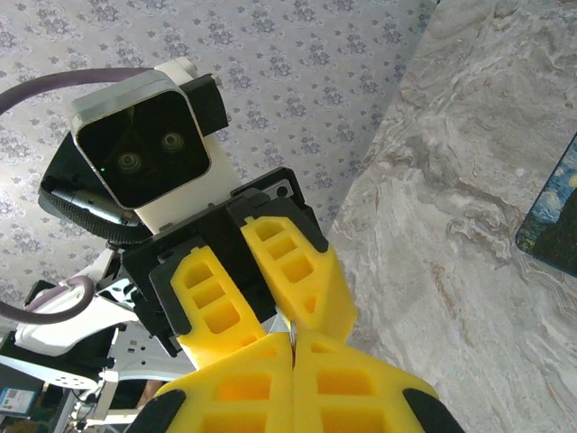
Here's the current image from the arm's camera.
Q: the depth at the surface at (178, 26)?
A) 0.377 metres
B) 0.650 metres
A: B) 0.650 metres
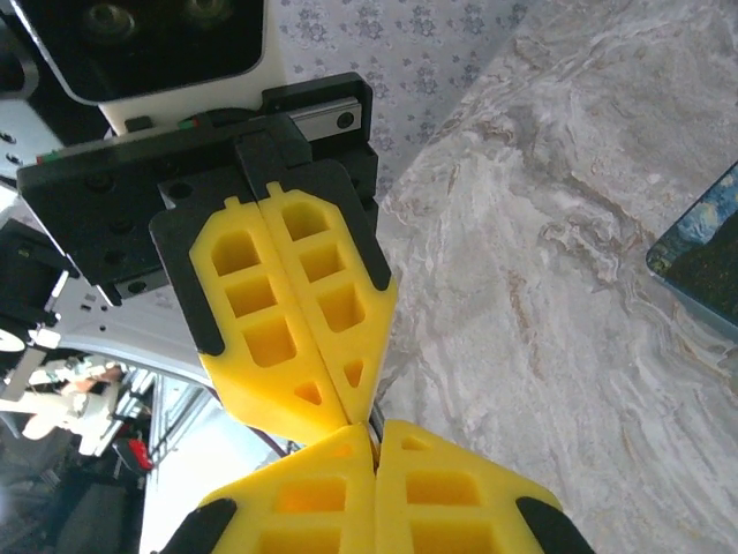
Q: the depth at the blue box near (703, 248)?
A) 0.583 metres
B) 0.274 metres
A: B) 0.274 metres
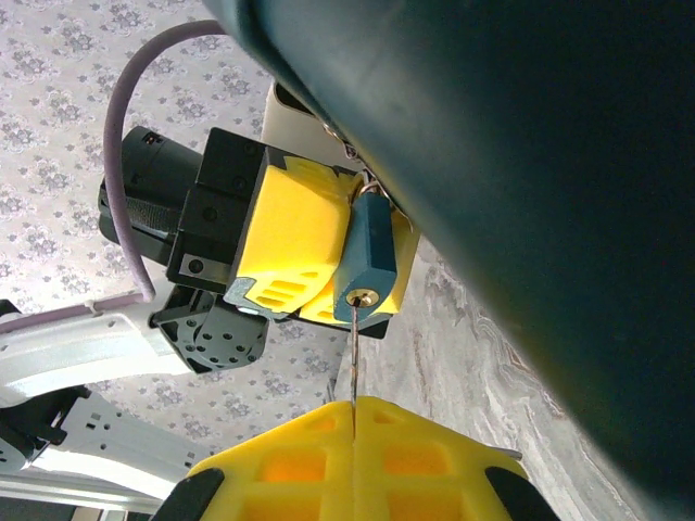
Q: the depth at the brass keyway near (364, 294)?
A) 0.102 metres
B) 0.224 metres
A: A) 0.102 metres
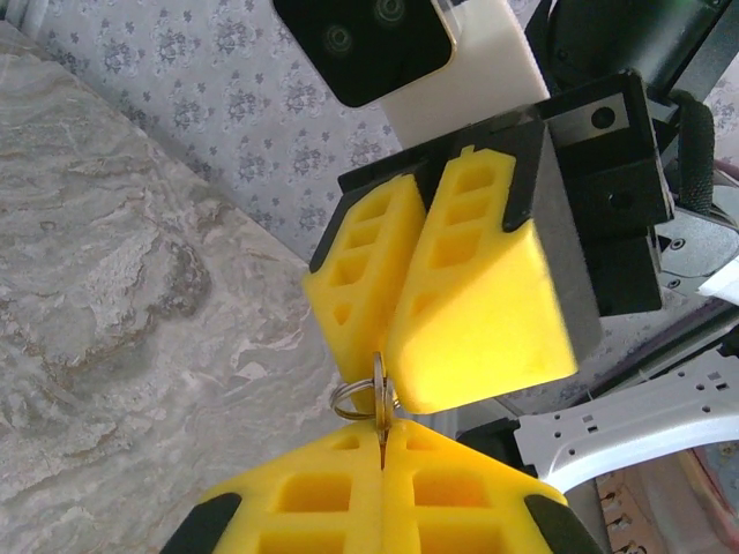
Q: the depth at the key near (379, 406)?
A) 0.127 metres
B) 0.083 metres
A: B) 0.083 metres
